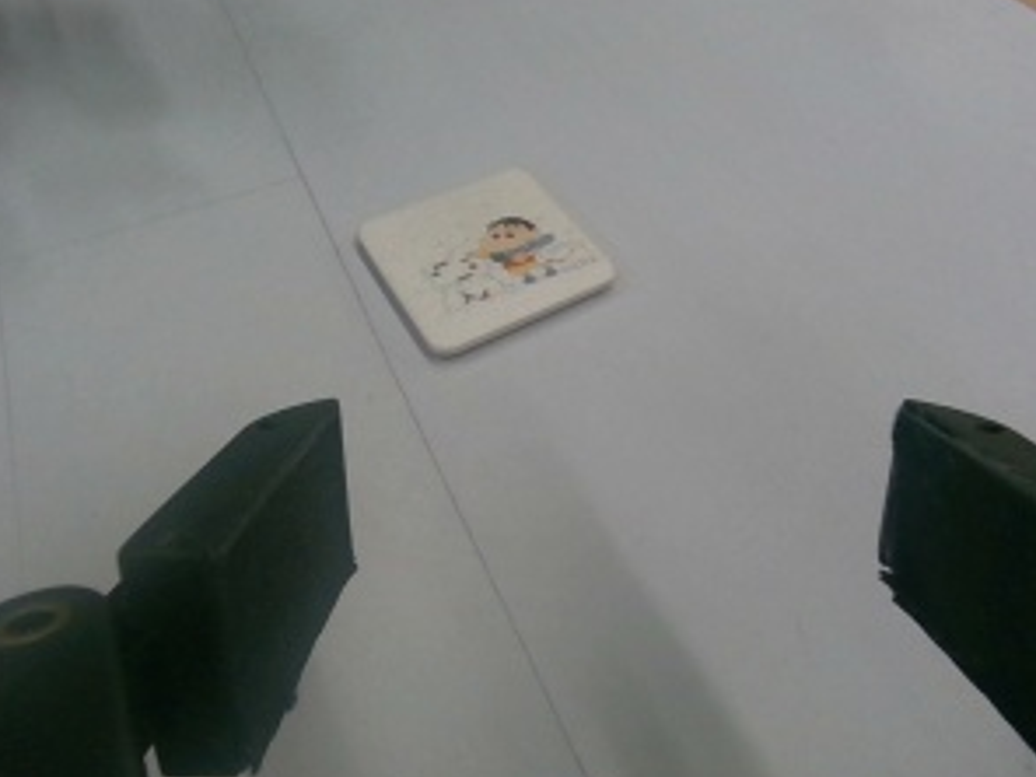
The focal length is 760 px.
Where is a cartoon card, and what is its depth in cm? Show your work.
Location: (484, 260)
Edges: (392, 297), (568, 219)
Size in pixels = sqrt((568 - 392)**2 + (297 - 219)**2) = 193 px
Real size ~ 5.6 cm
Distance from the camera = focal length * real size / size in pixels = 760 * 5.6 / 193 = 22.1 cm
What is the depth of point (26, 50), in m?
0.284
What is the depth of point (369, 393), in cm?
19.3
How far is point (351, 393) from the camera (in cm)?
19.3
